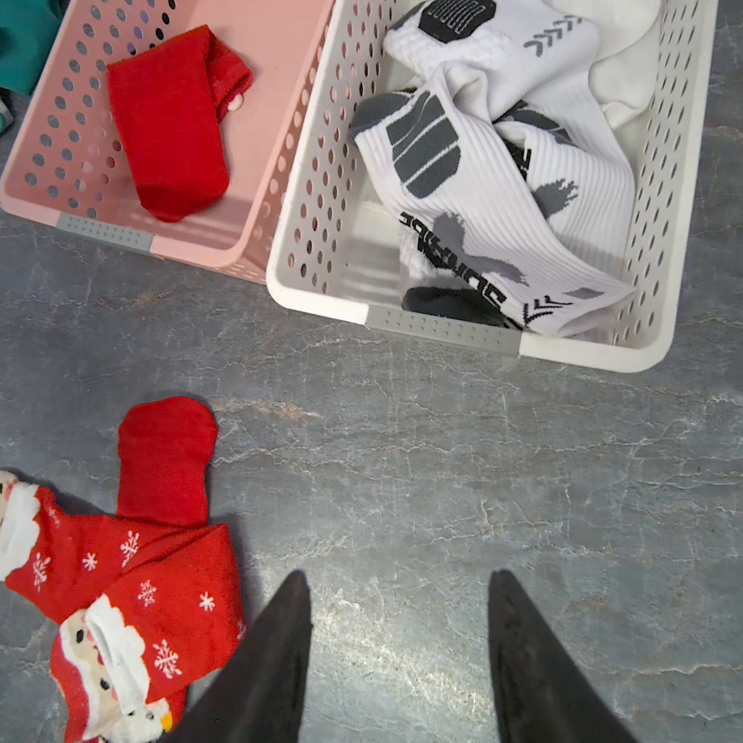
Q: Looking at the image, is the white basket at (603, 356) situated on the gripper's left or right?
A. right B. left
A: A
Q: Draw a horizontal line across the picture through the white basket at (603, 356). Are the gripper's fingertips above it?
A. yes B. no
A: B
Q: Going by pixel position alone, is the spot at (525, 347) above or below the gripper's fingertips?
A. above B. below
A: A
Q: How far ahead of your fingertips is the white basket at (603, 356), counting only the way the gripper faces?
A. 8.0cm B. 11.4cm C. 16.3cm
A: B
